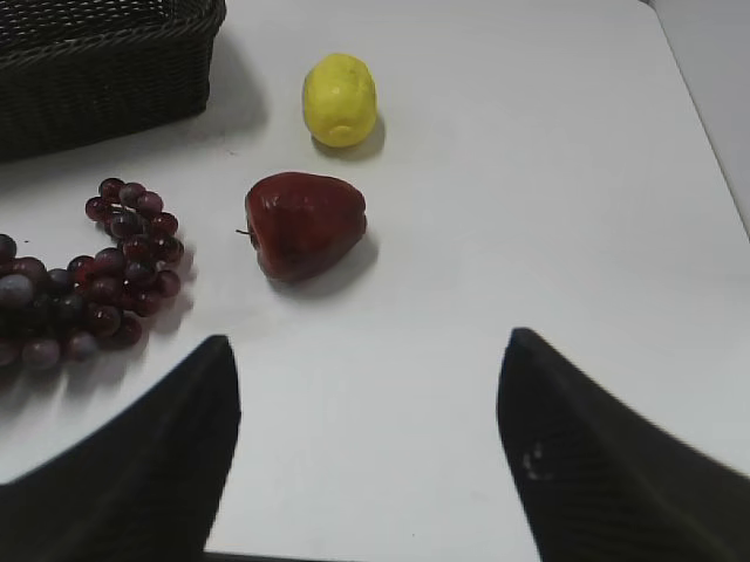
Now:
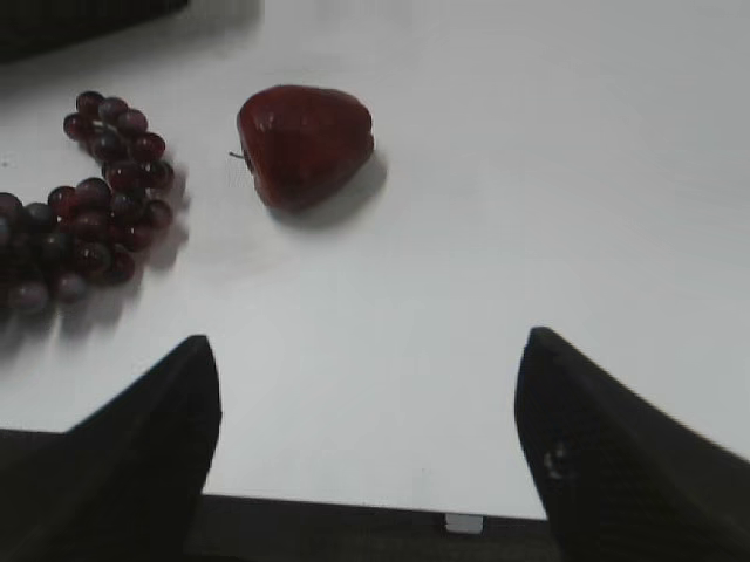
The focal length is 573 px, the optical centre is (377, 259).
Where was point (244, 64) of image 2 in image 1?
[251, 159]
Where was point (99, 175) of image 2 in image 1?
[115, 247]
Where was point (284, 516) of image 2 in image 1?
out of view
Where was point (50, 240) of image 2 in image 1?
[68, 302]
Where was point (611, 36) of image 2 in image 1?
[573, 141]
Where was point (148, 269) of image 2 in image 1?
[153, 335]
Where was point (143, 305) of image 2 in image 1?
[147, 368]
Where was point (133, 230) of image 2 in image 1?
[143, 296]
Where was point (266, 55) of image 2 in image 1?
[271, 152]
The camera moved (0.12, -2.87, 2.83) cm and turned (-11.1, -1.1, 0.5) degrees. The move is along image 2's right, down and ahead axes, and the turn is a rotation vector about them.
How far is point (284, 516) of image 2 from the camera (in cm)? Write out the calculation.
Match in image 1: out of view, so can't triangulate
Depth ≈ 29.2 cm
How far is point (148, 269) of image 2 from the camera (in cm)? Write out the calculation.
Match in image 1: (153, 335)
Lens distortion: small
Without the rotation = (153, 335) rotated by (11.1, 1.1, -0.5) degrees = (167, 225)
Parallax in y = 225 − 269 = -44 px
Pixels from centre = 225 − 259 = -34 px
Depth = (focal length × move down − pixels from centre × move ahead) / parallax = (573 × (-2.87) − (-34) × 2.83) / (-44) = (-1644.51 − (-96.22)) / (-44) = -1548.29 / (-44) = 35.2 cm
